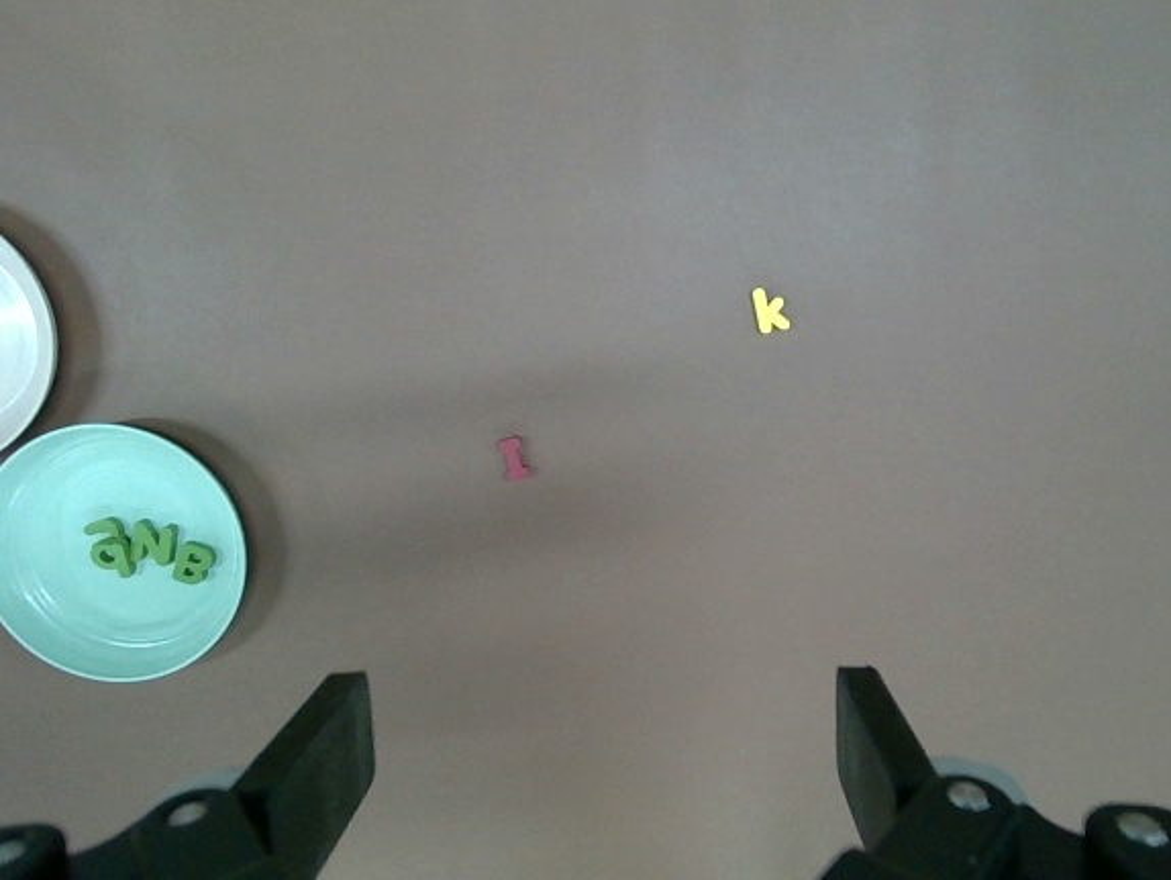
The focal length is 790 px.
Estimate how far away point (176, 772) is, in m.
0.634
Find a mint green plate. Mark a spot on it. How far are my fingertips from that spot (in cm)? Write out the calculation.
Where the fingertips would meet: at (604, 681), depth ≈ 16.4 cm
Mint green plate: at (96, 623), depth ≈ 60.6 cm
Ahead = object depth - fingertip depth = 60.6 - 16.4 = 44.2 cm
Right of the fingertips ≈ -42.3 cm
Down from the fingertips ≈ 11.9 cm
Straight-line distance = sqrt(ahead^2 + right^2 + down^2) = sqrt(44.2^2 + (-42.3)^2 + 11.9^2) = 62.3 cm
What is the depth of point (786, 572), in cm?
61.2
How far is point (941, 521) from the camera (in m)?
0.607
